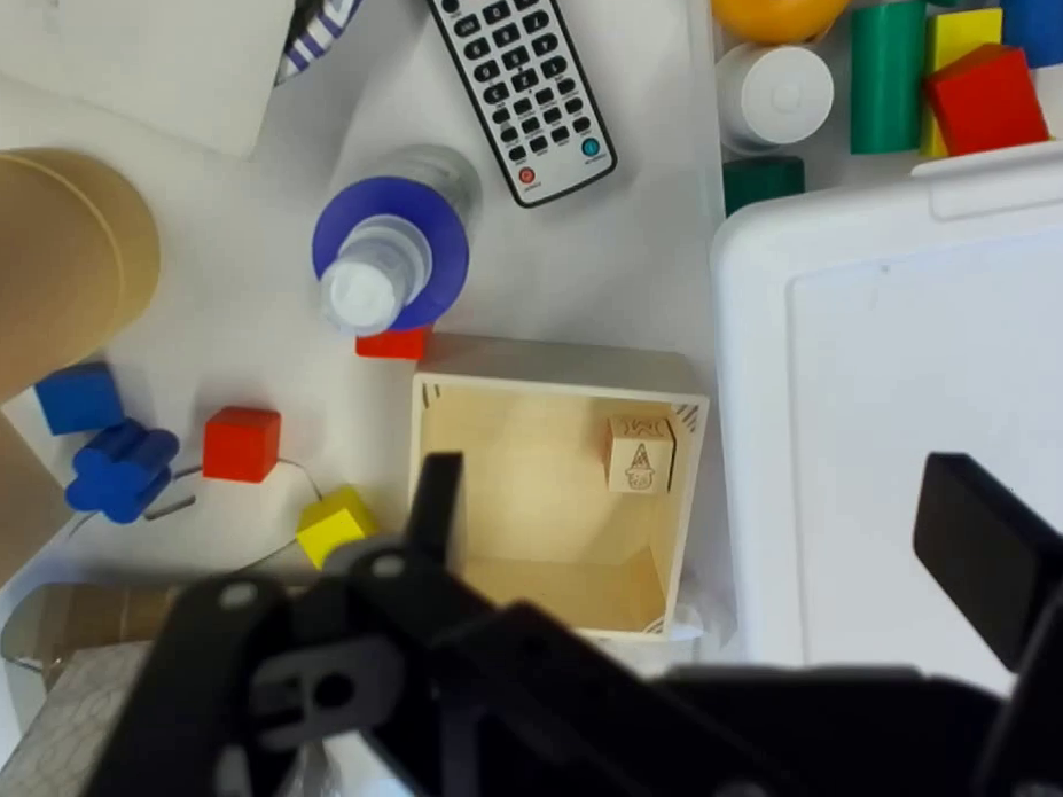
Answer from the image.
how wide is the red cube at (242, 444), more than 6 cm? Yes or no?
No.
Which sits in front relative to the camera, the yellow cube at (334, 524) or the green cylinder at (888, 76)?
the green cylinder
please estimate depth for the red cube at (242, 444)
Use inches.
About 16.0 in from the camera.
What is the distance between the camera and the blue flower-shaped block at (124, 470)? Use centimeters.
Looks like 39.6 cm.
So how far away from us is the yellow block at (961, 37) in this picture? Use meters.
0.354 m from the camera.
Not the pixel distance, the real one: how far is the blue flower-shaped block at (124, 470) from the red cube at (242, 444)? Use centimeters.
About 5.5 cm, straight-line.
